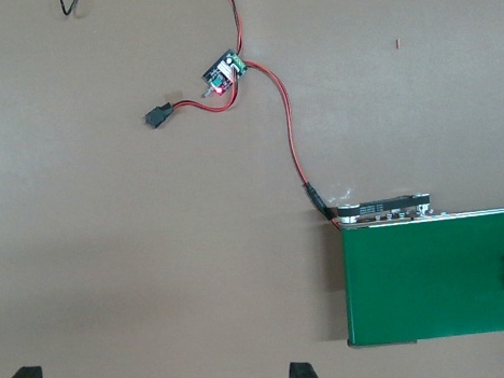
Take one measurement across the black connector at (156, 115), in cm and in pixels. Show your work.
Actual span ≈ 3.8 cm
Edge pixels: (149, 123), (169, 103)
Span in the image = √((169 - 149)² + (123 - 103)²) = 28 px
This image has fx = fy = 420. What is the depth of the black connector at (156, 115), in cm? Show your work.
Distance from the camera = focal length · actual span / span in the image = 420 · 3.8 / 28 = 57.0 cm
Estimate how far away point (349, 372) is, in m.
0.595
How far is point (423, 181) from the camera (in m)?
0.555
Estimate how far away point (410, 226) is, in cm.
49.6
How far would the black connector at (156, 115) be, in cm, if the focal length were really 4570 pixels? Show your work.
Distance from the camera = focal length · actual span / span in the image = 4570 · 3.8 / 28 = 620.2 cm
